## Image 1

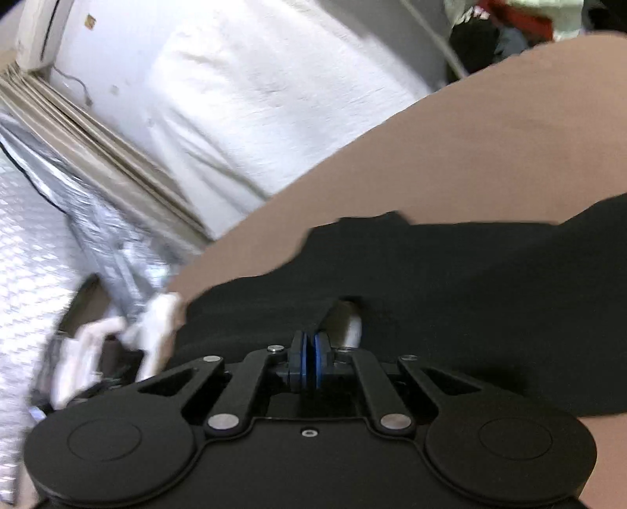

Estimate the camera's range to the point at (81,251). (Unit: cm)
Approx. 106 centimetres.
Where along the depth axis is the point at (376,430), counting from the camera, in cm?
Approx. 5 centimetres.
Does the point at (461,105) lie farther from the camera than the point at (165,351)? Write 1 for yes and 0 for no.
0
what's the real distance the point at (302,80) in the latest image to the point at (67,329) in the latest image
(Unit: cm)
Approx. 129 centimetres.
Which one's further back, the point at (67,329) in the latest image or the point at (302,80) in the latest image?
The point at (67,329) in the latest image.
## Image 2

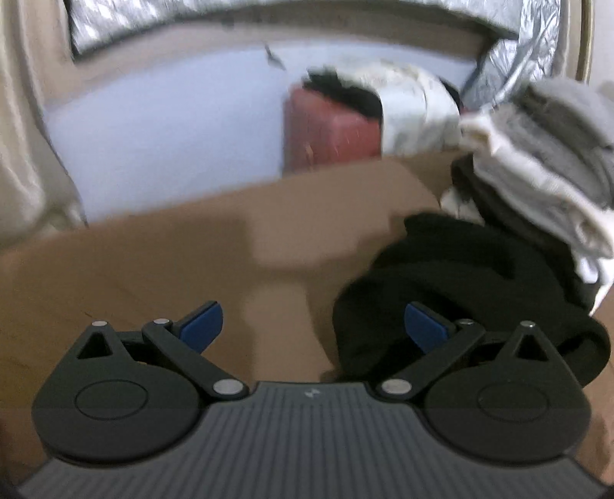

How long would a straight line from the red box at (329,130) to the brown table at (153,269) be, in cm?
Approx. 36 centimetres.
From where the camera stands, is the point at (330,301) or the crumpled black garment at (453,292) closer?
The crumpled black garment at (453,292).
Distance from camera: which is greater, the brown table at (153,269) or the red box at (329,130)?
The red box.
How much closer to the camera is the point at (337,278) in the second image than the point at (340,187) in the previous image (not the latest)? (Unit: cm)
10 centimetres.
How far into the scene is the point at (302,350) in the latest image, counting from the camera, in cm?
Approx. 26 centimetres.
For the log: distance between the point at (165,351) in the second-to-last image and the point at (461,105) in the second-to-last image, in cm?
Approx. 71 centimetres.
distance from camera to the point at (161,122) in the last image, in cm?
Approx. 55 centimetres.
